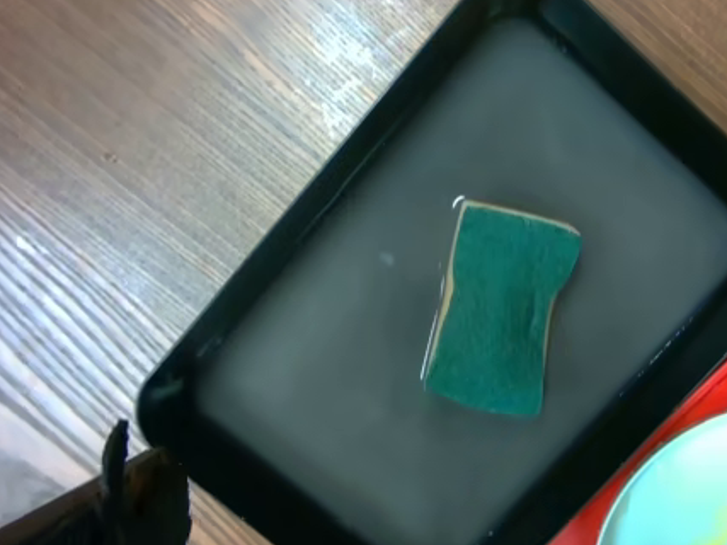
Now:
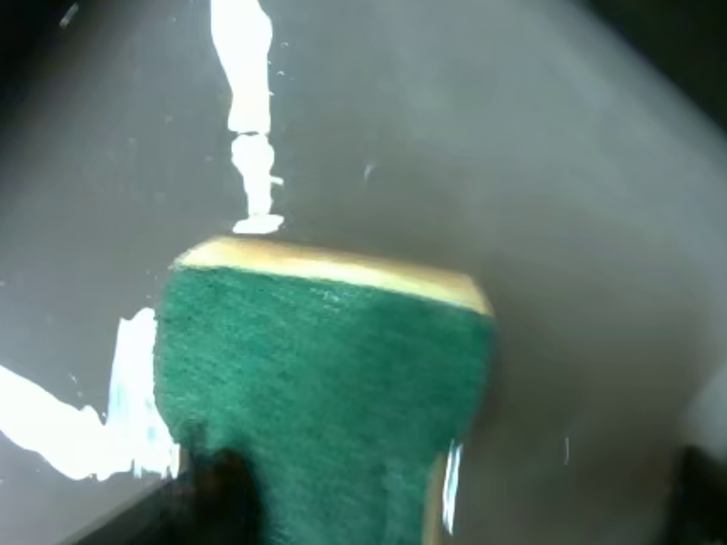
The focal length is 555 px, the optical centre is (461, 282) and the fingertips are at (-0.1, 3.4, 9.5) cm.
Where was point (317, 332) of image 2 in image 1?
[516, 234]
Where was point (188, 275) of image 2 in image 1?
[474, 208]
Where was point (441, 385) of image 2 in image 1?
[560, 259]
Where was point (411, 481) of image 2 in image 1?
[543, 301]
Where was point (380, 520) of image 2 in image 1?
[530, 316]
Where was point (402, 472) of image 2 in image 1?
[540, 296]
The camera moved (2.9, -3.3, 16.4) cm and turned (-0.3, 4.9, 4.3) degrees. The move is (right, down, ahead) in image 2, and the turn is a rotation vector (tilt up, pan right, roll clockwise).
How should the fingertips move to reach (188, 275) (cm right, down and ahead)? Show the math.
Match in image 1: (474, 208)
Lens distortion: small
Without the rotation = (474, 208) rotated by (0.3, -4.9, -4.3) degrees = (421, 206)
Shift in x = 421 - 188 = 233 px
Pixels from centre = 421 - 461 = -40 px
Depth = (focal length · move right - pixels from centre · move ahead) / shift = (555 · 2.9 - (-40) · 16.4) / 233 = (1609.5 - (-656)) / 233 = 2265.5 / 233 = 9.7 cm
Right of the camera = (x - centre x) · depth / focal length = (188 - 461) · 9.7 / 555 = -4.8 cm
Down from the camera = (y - centre y) · depth / focal length = (275 - 282) · 9.7 / 555 = -0.1 cm
From the fingertips = (right, down, depth) - fingertips = (-4.8, -0.1, 9.7) - (-0.1, 3.4, 9.5) = (-4.7, -3.5, 0.2) cm
If I closed now, would that point be between the fingertips? no
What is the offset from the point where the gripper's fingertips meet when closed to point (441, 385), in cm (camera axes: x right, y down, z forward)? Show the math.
Match in image 1: (560, 259)
Lens distortion: small
Without the rotation = (560, 259) rotated by (0.3, -4.9, -4.3) degrees = (510, 251)
Shift in y = 251 - 385 = -134 px
Pixels from centre = 251 - 282 = -31 px
Depth = (focal length · move down - pixels from centre · move ahead) / shift = (555 · (-3.3) - (-31) · 16.4) / (-134) = (-1831.5 - (-508.4)) / (-134) = -1323.1 / (-134) = 9.9 cm
Right of the camera = (x - centre x) · depth / focal length = (441 - 461) · 9.9 / 555 = -0.4 cm
Down from the camera = (y - centre y) · depth / focal length = (385 - 282) · 9.9 / 555 = 1.8 cm
From the fingertips = (right, down, depth) - fingertips = (-0.4, 1.8, 9.9) - (-0.1, 3.4, 9.5) = (-0.3, -1.6, 0.4) cm
If I closed now, would that point be between the fingertips? maybe
